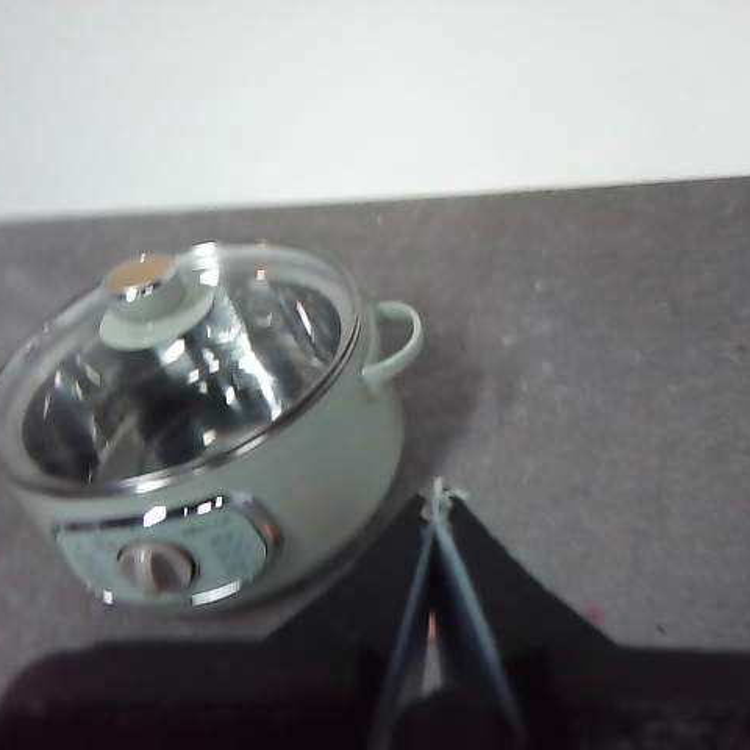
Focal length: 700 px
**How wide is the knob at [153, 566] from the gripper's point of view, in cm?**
4 cm

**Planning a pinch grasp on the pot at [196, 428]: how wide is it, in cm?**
22 cm

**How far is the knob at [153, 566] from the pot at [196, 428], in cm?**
18 cm

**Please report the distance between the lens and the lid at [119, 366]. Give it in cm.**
50 cm

